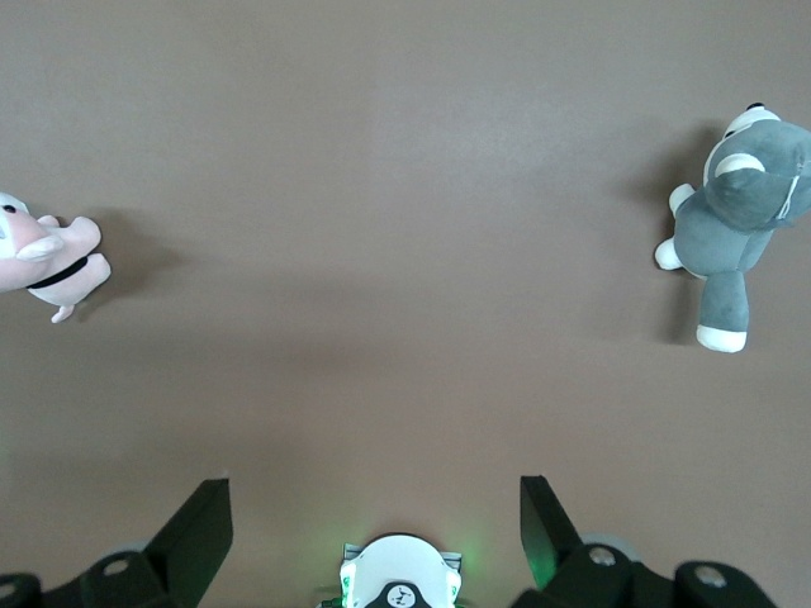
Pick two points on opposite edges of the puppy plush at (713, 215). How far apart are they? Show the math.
True size: about 12.3 cm
Endpoints: (670, 195), (767, 241)
Size in the image = sqrt((767 - 670)^2 + (241 - 195)^2) = 107 px
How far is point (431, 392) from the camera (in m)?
0.704
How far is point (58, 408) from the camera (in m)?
0.718
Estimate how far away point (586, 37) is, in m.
0.603
